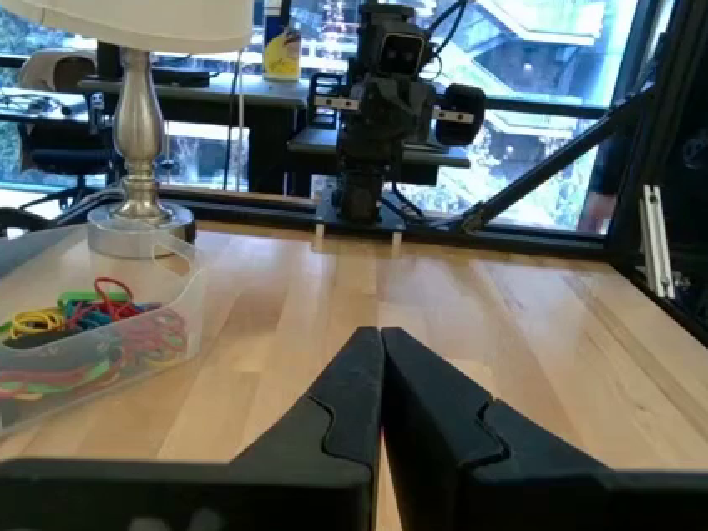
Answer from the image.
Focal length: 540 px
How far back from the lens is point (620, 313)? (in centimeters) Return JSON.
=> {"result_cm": 61.6}
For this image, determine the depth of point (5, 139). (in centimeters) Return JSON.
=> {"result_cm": 318.7}
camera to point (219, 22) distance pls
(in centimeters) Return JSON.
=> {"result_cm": 52.0}
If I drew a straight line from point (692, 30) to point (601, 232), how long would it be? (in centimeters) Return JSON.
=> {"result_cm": 28.9}
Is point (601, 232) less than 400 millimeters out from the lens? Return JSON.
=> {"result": false}
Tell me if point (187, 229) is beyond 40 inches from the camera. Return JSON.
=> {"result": false}
